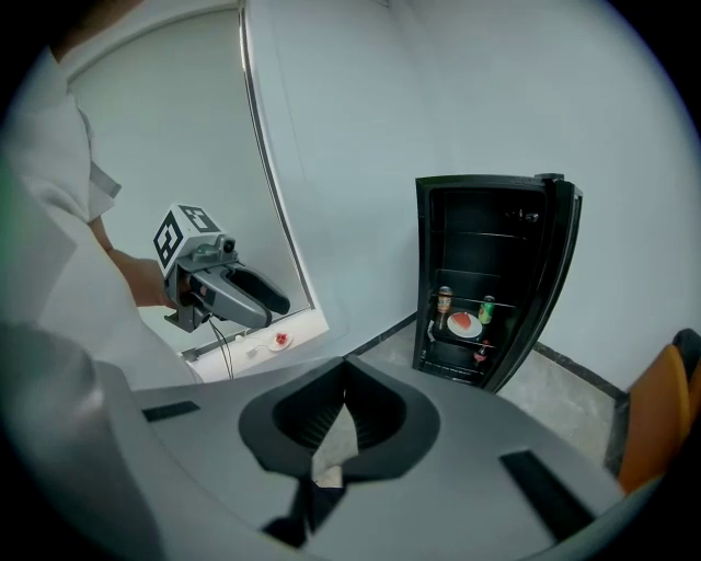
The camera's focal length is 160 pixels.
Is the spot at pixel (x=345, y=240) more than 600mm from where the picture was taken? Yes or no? Yes.
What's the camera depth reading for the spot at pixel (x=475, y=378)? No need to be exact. Roughly 619mm.
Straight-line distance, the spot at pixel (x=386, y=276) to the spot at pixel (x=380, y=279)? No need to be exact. My estimate is 41mm.
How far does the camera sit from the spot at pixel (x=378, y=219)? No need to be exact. It's about 827mm away.
